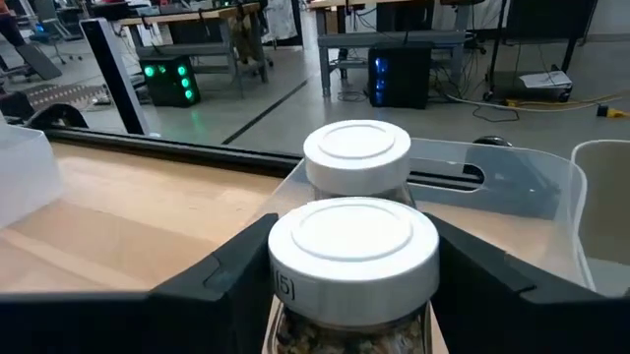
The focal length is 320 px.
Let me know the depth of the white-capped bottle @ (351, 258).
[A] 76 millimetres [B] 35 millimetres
[A] 76 millimetres
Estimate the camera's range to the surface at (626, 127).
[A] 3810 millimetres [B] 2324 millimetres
[B] 2324 millimetres
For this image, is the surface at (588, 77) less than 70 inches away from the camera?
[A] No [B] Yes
[A] No
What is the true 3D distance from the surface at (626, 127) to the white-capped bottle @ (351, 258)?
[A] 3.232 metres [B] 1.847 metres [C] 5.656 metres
[A] 3.232 metres
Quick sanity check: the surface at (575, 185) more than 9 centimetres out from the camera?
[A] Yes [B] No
[A] Yes
